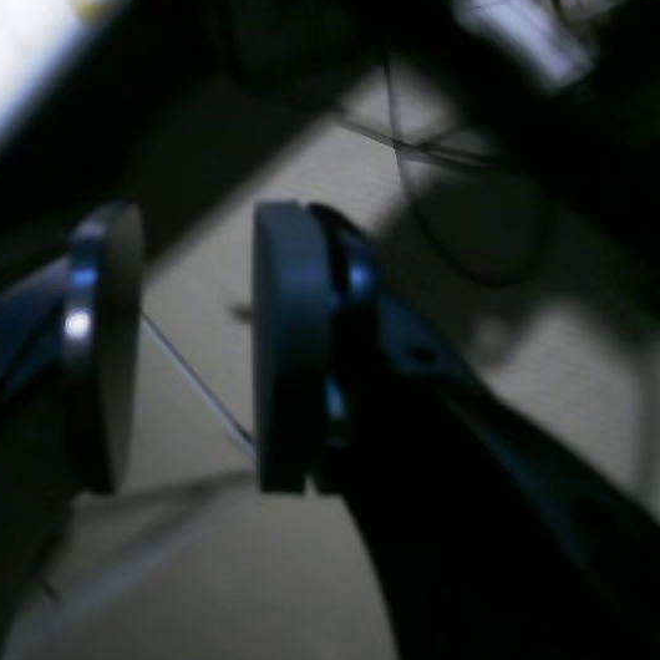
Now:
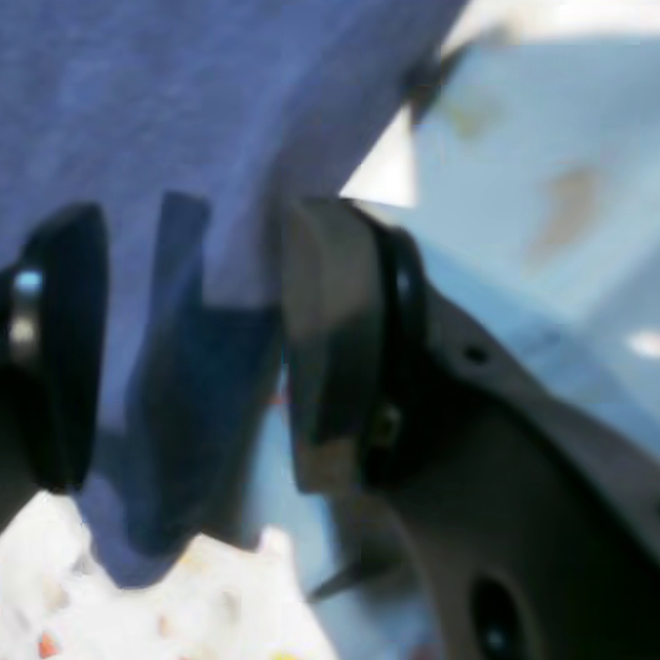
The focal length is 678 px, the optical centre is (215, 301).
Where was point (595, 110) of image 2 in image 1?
out of view
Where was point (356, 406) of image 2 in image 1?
on the gripper
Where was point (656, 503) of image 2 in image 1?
on the gripper
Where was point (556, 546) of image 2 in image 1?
on the gripper
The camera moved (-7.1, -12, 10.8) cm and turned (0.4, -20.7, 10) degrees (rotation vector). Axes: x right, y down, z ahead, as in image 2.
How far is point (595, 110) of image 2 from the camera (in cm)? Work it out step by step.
Same point in image 1: out of view, so can't triangulate
Depth by eye ≈ 8.2 cm
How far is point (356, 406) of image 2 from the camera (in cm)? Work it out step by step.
Same point in image 1: it moves with the camera, so can't triangulate
Depth by eye ≈ 8.3 cm
